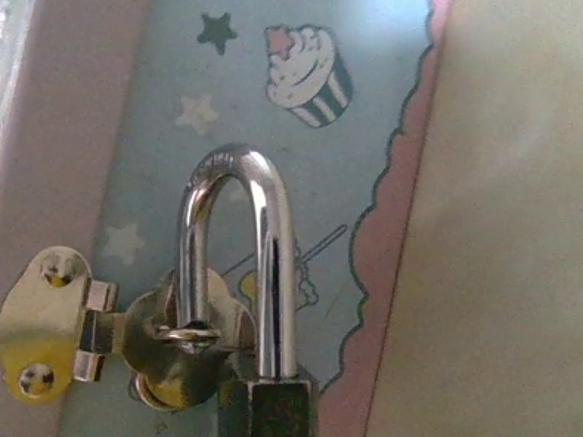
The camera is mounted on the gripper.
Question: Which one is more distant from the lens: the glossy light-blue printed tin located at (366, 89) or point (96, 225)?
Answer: glossy light-blue printed tin located at (366, 89)

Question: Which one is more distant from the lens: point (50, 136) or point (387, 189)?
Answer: point (387, 189)

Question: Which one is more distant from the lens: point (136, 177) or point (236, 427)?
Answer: point (136, 177)

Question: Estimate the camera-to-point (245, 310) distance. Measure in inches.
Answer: 3.6

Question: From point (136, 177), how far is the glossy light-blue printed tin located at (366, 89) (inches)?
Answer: 1.8

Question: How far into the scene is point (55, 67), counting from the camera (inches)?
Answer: 3.4

